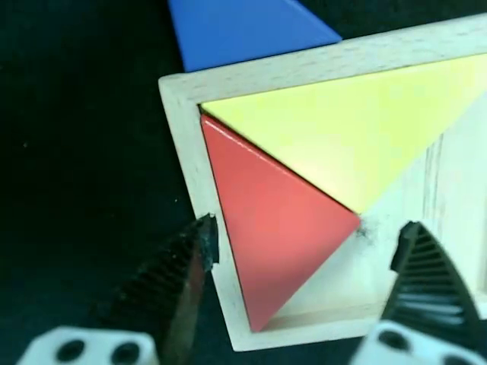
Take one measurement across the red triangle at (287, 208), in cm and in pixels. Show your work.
Real size ≈ 4.0 cm
Opposite edges: (226, 224), (331, 198)
Size in the image = √((331 − 226)² + (224 − 198)²) = 108 px
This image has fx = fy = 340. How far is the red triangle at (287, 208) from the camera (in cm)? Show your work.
Distance from the camera = focal length × real size / size in the image = 340 × 4.0 / 108 = 12.6 cm
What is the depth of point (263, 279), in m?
0.140
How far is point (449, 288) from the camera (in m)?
0.087
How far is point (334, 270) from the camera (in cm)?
14.8
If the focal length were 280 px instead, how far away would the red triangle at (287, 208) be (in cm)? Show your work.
Distance from the camera = focal length × real size / size in the image = 280 × 4.0 / 108 = 10.4 cm
